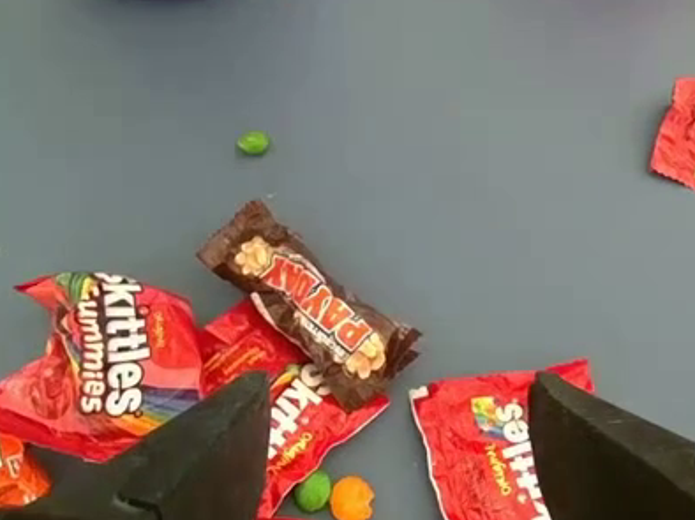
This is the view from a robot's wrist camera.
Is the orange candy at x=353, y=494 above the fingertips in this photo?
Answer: no
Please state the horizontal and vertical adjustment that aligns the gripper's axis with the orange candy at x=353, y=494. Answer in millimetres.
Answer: 10 to the left, 80 down
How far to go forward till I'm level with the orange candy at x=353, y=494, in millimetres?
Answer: 68
